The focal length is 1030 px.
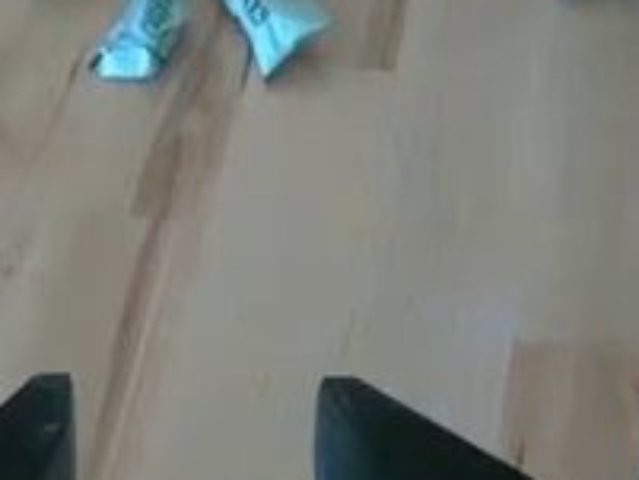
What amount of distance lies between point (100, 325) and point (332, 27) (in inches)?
4.80

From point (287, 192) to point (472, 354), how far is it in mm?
69

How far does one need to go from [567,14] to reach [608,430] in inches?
5.14

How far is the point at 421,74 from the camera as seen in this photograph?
0.323 meters

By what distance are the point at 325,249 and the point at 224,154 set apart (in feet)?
0.145

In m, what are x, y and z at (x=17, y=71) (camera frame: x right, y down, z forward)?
(-0.099, -0.056, 0.327)

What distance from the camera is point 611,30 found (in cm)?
32.9

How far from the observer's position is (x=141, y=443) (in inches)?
10.56

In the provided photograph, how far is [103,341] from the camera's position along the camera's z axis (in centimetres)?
28.2

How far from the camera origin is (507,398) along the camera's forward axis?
0.274 meters

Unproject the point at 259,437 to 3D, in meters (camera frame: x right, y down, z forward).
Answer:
(-0.017, 0.051, 0.269)

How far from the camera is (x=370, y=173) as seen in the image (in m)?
0.307

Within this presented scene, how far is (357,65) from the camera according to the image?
0.325 m

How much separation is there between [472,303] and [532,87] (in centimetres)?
7.3

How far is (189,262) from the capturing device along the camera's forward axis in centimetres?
29.4

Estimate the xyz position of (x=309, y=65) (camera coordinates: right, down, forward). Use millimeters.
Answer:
(-5, -54, 326)

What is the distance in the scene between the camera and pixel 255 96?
0.321 meters

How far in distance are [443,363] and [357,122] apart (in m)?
0.079
